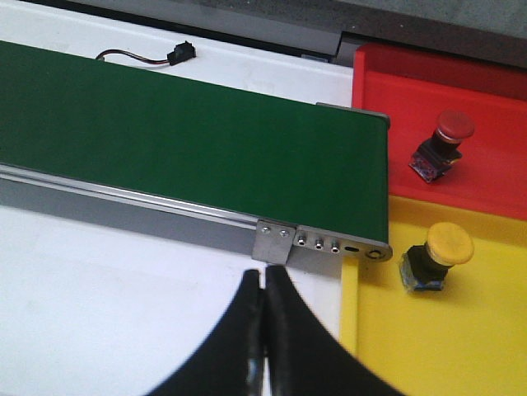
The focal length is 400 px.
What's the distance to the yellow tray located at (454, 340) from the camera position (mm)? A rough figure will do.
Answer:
358 millimeters
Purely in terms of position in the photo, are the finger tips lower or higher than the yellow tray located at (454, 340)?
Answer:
higher
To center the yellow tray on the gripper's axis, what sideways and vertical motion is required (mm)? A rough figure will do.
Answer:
165 millimeters right / 179 millimeters down
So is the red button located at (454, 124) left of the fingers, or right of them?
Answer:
right
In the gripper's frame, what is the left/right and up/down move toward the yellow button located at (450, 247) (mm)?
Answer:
148 millimeters right / 88 millimeters down
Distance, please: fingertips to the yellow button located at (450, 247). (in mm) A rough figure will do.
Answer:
260 millimeters
